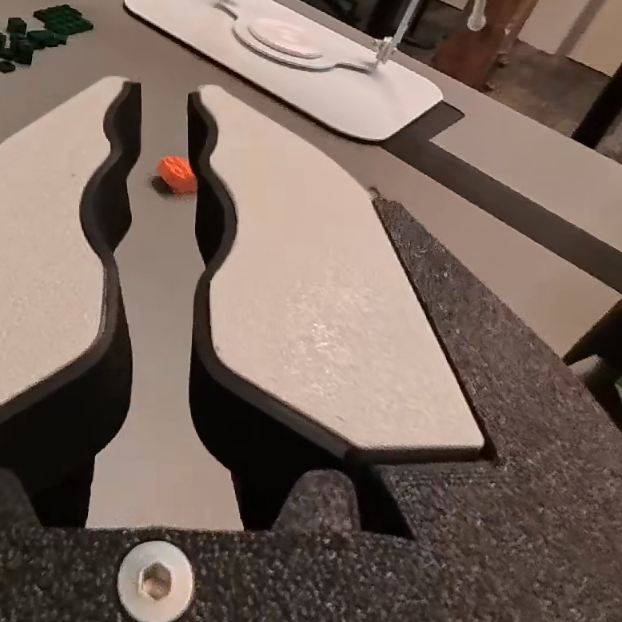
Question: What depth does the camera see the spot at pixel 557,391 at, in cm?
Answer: Estimated at 8.1 cm.

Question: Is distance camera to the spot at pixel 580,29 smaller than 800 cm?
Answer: yes

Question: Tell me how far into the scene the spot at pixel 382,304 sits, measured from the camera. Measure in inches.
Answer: Looks like 3.3 in.

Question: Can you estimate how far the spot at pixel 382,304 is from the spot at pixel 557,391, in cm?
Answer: Somewhere around 1.9 cm.

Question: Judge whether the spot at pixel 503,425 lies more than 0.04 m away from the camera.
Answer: yes

